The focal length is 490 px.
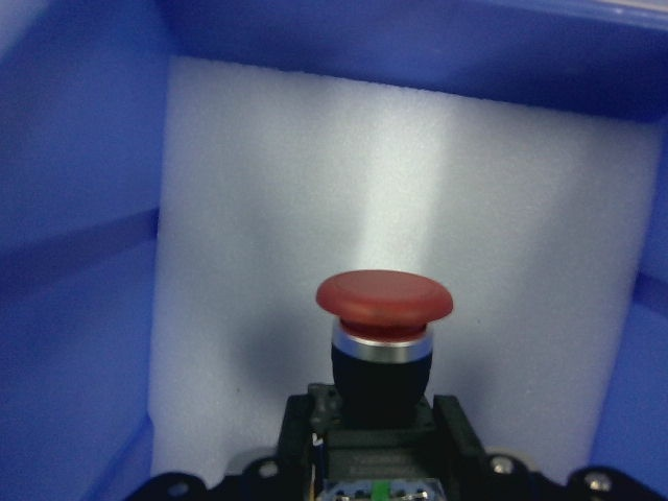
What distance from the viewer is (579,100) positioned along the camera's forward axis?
6.52 inches

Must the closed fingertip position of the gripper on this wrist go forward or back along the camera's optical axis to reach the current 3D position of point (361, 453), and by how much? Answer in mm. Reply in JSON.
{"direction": "back", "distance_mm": 39}

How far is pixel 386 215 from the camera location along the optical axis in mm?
179

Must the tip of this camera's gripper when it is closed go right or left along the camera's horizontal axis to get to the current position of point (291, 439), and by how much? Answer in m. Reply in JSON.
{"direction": "left", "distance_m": 0.023}

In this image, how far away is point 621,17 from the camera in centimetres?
12.9

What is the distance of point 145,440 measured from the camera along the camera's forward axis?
0.616 ft

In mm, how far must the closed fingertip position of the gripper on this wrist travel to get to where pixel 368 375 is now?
35

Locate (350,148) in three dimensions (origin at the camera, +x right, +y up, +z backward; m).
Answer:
(0.005, 0.037, -0.175)

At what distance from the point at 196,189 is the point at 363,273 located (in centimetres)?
6.8

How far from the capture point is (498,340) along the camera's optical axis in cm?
18.6

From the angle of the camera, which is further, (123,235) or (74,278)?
(123,235)

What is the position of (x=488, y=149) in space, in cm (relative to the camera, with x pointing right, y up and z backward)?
(5.5, 3.6, -17.4)

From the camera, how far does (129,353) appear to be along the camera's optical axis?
0.170 meters

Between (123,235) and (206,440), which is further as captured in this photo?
(206,440)

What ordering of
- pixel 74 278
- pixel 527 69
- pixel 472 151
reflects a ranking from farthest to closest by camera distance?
pixel 472 151 > pixel 527 69 > pixel 74 278

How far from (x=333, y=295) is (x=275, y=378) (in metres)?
0.060

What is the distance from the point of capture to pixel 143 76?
0.486 ft

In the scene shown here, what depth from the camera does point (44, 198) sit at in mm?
113

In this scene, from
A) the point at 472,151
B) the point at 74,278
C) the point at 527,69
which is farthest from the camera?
the point at 472,151

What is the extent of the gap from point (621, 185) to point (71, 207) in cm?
17.9

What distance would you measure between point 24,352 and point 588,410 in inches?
7.56

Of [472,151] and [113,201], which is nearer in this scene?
[113,201]

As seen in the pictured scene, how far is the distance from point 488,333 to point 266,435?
96mm

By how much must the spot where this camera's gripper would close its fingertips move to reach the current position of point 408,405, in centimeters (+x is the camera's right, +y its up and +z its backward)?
(0.9, 1.4, 2.3)

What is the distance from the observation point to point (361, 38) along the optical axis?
15.0cm

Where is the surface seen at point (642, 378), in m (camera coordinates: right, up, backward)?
(0.108, -0.045, -0.170)

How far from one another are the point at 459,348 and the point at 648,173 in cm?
9.3
